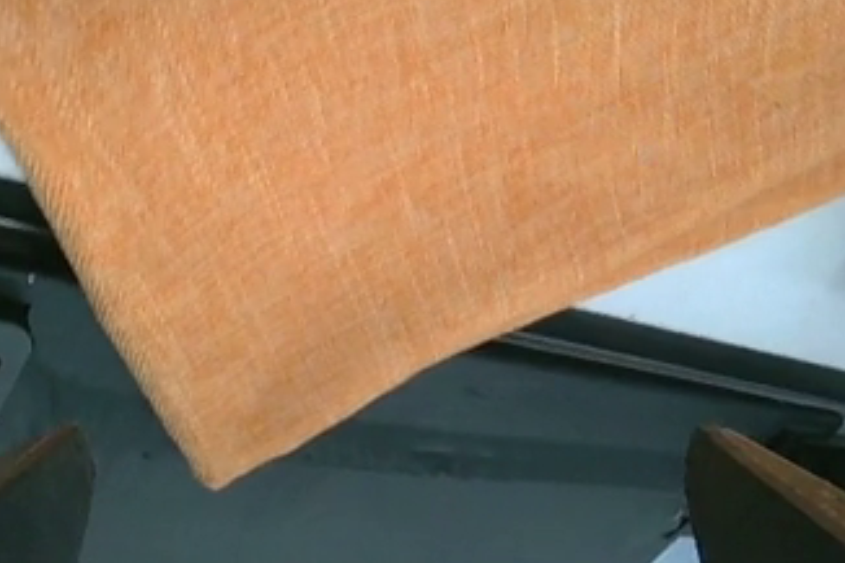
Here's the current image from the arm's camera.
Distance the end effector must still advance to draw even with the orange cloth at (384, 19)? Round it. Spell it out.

Five inches.

